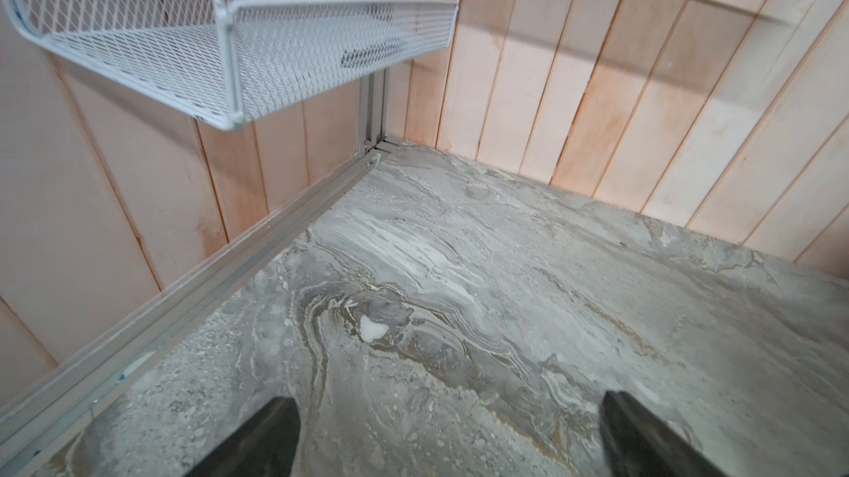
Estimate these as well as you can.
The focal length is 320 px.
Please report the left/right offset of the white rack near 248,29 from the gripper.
0.080 m left
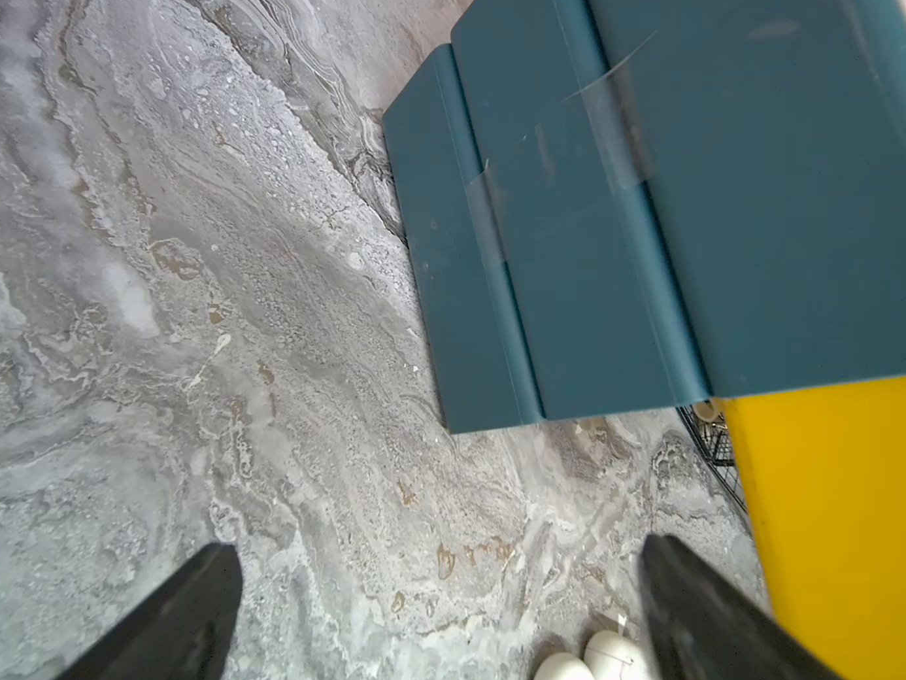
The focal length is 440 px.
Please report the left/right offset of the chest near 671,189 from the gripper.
0.081 m right
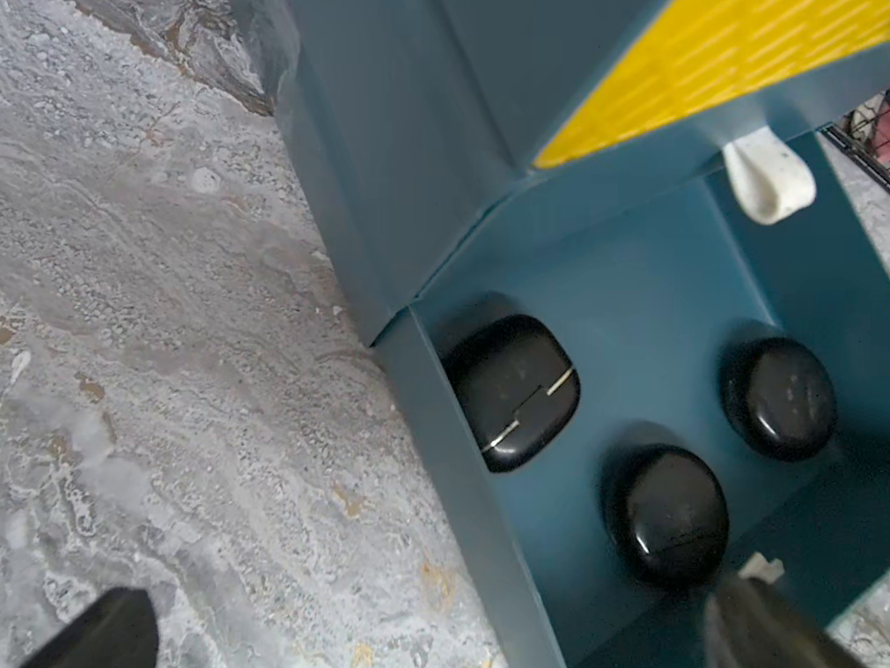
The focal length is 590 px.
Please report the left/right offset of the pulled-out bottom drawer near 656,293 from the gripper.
0.101 m right
